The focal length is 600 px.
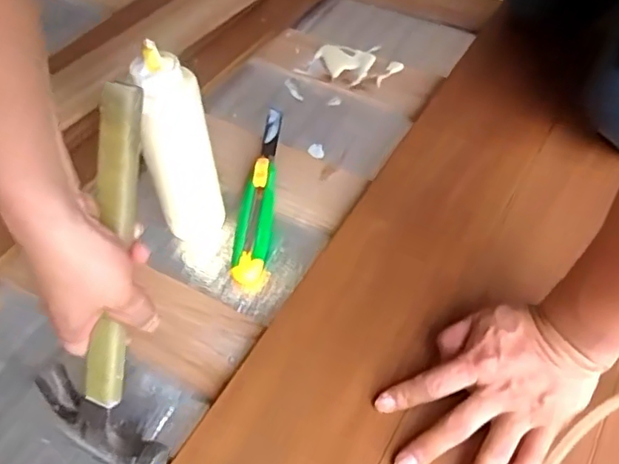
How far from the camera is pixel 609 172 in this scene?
644 mm

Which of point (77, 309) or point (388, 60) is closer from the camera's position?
point (77, 309)

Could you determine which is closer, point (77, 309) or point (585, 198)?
point (77, 309)

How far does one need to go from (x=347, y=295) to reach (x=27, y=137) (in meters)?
0.292

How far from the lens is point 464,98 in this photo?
2.346ft

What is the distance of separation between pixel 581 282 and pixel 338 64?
1.591 feet

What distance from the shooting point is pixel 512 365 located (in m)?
0.447

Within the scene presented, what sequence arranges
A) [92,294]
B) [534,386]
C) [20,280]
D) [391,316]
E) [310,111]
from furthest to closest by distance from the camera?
[310,111] > [20,280] > [391,316] > [534,386] > [92,294]

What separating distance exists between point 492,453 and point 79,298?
1.001 feet

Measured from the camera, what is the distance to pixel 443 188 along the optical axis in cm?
61.4

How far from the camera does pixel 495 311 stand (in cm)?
47.0

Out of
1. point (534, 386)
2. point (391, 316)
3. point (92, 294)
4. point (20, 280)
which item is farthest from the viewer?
point (20, 280)

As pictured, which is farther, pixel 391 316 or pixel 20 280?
pixel 20 280

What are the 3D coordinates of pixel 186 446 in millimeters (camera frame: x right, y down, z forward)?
(-93, 164, 455)

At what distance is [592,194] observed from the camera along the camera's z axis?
631mm

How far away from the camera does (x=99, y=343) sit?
446 millimetres

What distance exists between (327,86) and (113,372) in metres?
0.464

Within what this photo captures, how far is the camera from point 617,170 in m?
0.643

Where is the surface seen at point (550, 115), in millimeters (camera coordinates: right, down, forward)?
(276, -134, 685)

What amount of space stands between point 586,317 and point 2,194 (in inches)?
15.42

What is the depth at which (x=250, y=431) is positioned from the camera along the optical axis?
1.506 ft

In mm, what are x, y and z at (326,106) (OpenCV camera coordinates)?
(21, -157, 746)

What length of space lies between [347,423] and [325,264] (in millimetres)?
151
